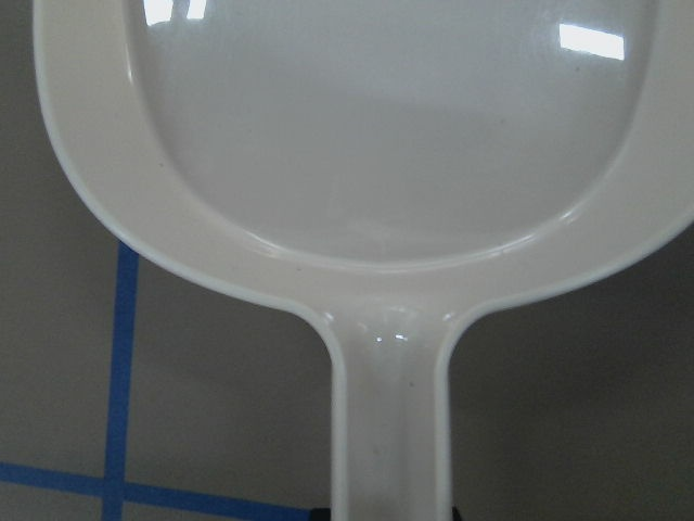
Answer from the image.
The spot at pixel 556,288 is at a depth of 142 millimeters.
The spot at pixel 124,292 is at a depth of 235 millimeters.
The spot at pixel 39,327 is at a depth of 239 millimeters.
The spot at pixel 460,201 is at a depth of 183 millimeters.
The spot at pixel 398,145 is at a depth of 186 millimeters.
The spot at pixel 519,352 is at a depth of 225 millimeters.
